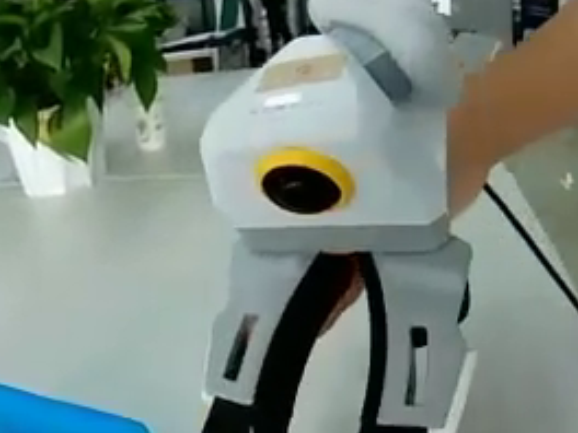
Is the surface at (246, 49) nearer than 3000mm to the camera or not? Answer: Yes
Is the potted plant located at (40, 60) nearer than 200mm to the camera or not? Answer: No
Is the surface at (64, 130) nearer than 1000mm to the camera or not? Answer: Yes
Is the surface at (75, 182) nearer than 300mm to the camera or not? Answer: No
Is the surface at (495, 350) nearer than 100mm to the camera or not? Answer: No
